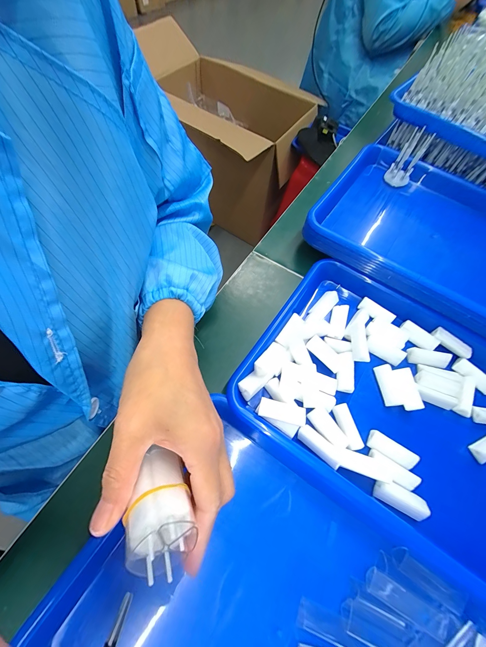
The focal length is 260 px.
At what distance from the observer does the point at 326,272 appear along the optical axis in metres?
0.361

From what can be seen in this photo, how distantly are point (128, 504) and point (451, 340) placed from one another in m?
0.373

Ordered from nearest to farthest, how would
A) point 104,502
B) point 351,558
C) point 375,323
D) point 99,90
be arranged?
point 99,90 → point 104,502 → point 351,558 → point 375,323

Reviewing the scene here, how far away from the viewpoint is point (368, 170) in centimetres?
45.2

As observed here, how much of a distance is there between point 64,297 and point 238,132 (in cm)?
104.3

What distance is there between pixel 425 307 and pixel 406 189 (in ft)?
0.762

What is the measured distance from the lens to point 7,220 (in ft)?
0.416

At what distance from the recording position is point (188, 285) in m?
0.221

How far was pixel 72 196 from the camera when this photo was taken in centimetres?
14.9

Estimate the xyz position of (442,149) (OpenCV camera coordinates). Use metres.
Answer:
(0.342, -0.299, 0.439)

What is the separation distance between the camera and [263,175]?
1014mm

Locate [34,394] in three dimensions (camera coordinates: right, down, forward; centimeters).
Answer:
(-14.3, 4.9, 17.5)

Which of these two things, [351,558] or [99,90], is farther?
[351,558]

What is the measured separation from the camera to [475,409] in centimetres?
29.0

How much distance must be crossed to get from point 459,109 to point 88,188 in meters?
0.555

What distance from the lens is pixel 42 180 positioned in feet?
0.451

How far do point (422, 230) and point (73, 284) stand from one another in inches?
18.63

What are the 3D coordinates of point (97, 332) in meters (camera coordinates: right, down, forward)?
(-0.111, 0.007, 0.195)

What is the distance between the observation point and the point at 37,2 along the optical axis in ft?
0.352

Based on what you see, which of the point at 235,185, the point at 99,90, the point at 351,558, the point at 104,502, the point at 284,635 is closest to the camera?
the point at 99,90

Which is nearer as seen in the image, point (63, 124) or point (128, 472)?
point (63, 124)

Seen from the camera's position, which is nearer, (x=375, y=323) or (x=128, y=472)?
(x=128, y=472)

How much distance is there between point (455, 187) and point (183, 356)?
0.505 m
